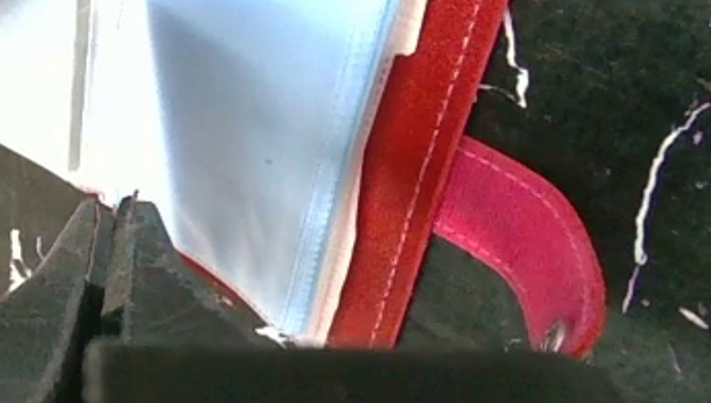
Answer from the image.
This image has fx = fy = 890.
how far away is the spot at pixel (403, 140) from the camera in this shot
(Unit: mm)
Approximately 172 mm

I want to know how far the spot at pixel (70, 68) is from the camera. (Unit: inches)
Approximately 8.2 in

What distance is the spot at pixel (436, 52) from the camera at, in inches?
Approximately 6.3 in

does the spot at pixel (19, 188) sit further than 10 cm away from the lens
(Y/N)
Y

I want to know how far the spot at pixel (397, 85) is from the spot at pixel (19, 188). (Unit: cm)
Approximately 14.1 cm

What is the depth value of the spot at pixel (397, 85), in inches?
Approximately 6.6 in

